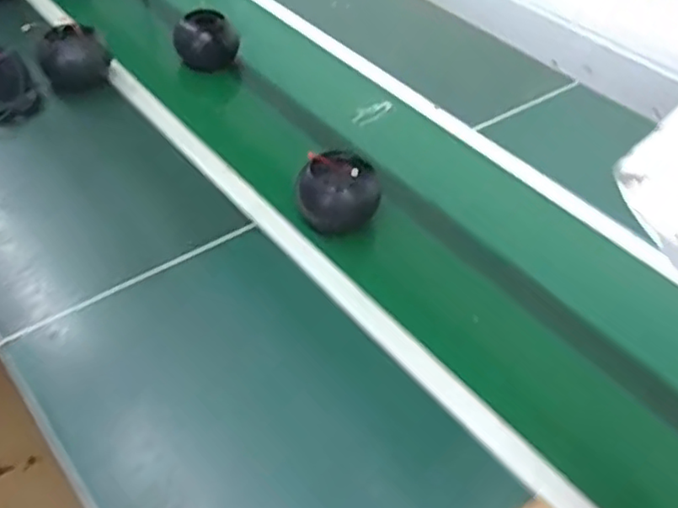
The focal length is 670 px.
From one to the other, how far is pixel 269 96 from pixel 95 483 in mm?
862

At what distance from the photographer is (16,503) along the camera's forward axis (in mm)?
1445

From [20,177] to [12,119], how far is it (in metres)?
0.176

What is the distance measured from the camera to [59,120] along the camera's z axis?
3.870ft

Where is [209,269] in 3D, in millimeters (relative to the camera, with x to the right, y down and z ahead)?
(-192, 23, 990)

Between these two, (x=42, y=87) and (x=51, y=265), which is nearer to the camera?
(x=51, y=265)

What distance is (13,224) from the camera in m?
1.046

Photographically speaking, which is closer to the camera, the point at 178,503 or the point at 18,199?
the point at 178,503

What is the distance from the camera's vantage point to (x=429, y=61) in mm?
1576

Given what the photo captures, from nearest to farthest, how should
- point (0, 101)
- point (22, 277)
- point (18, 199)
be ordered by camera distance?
point (22, 277) < point (18, 199) < point (0, 101)

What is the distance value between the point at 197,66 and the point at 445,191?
560 mm

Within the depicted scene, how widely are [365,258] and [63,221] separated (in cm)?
48.2

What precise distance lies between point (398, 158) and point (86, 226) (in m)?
0.576

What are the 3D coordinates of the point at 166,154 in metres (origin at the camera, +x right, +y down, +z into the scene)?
(-0.278, -0.161, 1.076)

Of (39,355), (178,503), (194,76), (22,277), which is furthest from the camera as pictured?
(194,76)

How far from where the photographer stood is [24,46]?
124.0 centimetres

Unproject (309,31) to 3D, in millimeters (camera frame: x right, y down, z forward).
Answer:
(-76, -577, 1733)

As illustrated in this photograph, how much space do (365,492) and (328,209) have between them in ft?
1.335

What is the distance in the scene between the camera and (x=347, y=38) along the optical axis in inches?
65.78

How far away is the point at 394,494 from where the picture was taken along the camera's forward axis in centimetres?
75.7

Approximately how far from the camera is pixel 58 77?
123.6 centimetres

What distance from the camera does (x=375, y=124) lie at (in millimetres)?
1279

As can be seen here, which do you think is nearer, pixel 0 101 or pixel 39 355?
pixel 39 355
